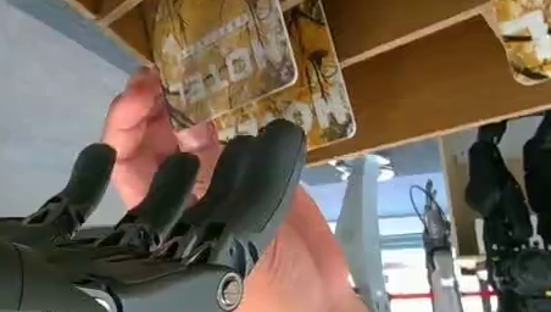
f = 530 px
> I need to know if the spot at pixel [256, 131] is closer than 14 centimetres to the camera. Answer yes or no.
No
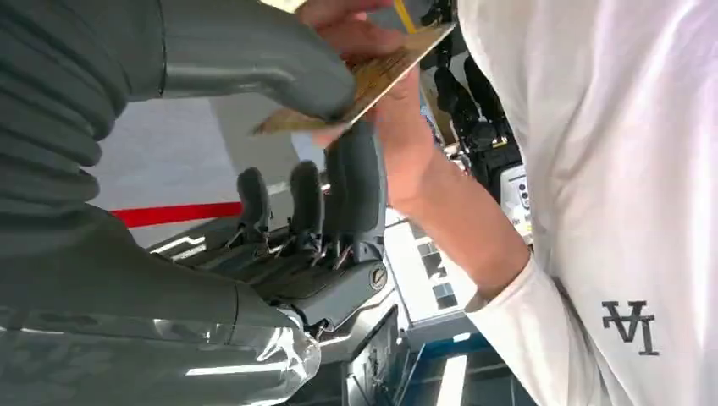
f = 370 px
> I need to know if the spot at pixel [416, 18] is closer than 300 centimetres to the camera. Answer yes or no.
Yes
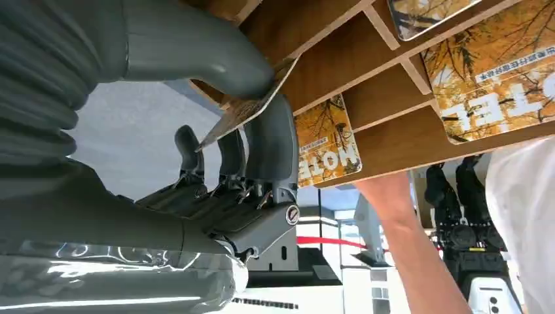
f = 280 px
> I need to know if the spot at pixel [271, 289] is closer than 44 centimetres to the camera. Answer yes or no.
No
